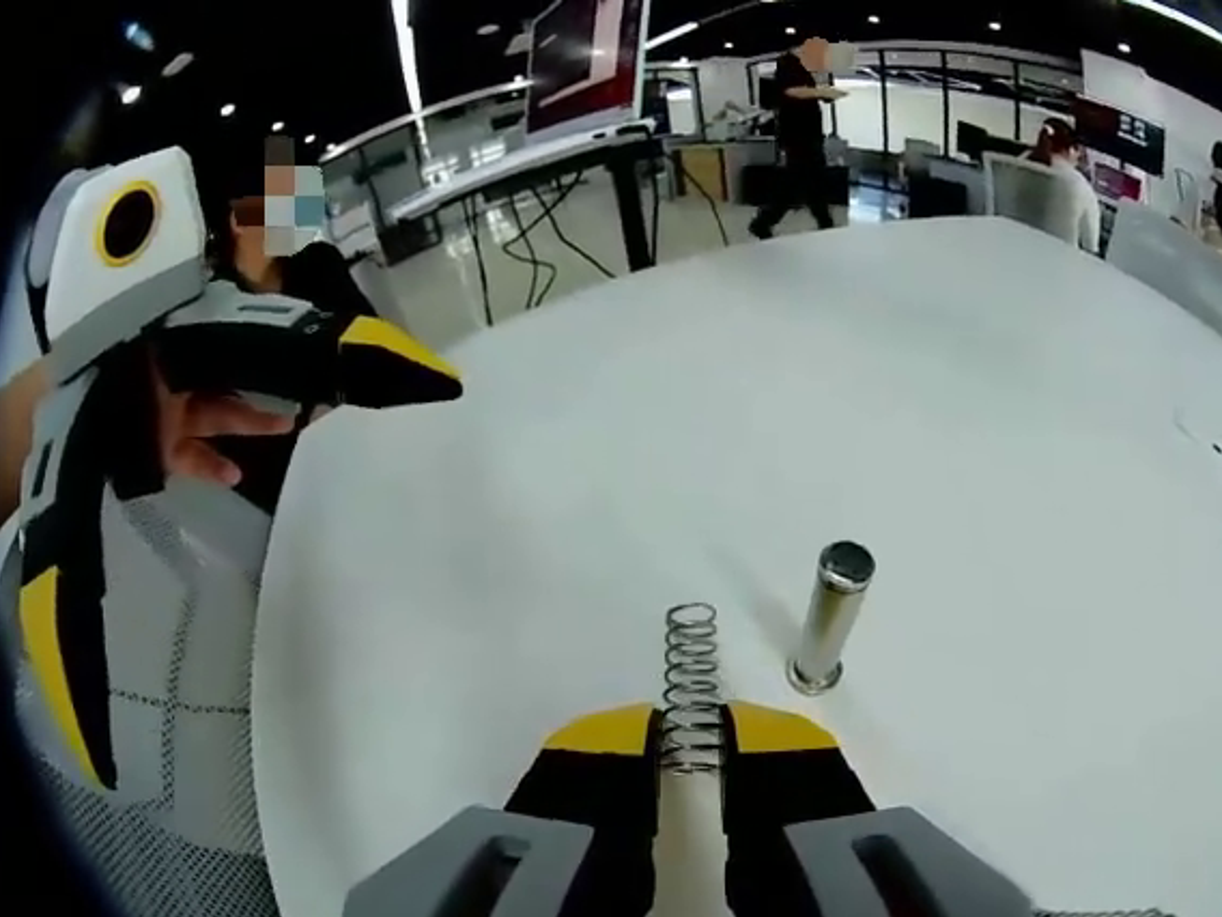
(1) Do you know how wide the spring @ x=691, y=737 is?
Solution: 16mm.
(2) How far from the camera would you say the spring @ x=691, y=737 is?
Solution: 112mm.
